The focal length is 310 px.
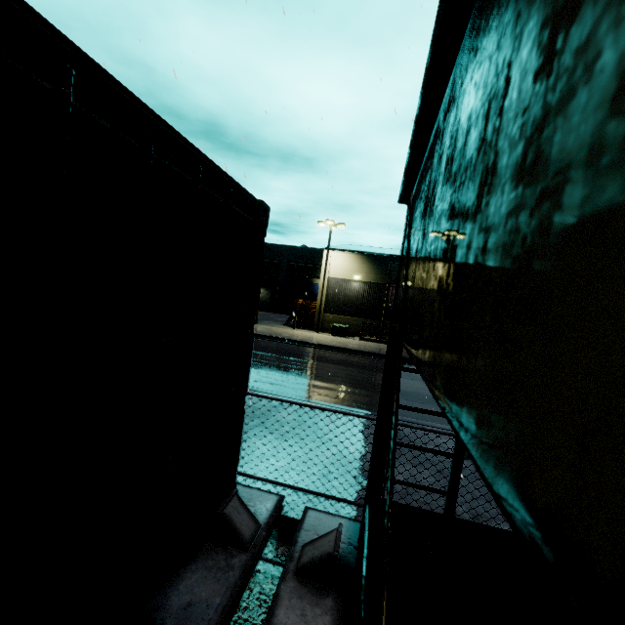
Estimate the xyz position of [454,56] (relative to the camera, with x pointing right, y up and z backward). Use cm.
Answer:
(49, 89, -108)

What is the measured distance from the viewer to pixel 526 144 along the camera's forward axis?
387mm

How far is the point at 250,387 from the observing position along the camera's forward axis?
10430 millimetres

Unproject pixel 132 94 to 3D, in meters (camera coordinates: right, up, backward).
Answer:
(-0.72, 0.88, -1.25)

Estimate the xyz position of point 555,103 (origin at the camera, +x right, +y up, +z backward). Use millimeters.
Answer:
(255, 220, -329)

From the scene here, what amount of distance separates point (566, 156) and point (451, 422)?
413 mm

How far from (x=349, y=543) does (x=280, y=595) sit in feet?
2.32

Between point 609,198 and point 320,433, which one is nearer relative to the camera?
point 609,198

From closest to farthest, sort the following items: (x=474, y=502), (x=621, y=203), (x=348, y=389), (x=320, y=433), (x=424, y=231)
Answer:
(x=621, y=203), (x=424, y=231), (x=474, y=502), (x=320, y=433), (x=348, y=389)

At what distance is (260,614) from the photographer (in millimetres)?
3324

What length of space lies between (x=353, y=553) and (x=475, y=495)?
471 cm

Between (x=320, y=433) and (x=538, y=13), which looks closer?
(x=538, y=13)

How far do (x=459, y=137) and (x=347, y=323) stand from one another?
2901cm

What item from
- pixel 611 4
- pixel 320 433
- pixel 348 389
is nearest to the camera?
pixel 611 4

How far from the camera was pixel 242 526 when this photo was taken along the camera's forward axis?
2.41m

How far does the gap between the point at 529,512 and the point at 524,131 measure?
1.42 ft

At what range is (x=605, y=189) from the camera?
0.76 feet

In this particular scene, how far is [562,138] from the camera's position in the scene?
30cm

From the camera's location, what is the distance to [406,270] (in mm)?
1861

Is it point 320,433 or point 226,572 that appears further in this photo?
point 320,433

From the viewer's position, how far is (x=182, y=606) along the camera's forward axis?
6.12 ft

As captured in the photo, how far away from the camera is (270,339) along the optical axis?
72.6 ft

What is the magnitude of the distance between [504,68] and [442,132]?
733mm
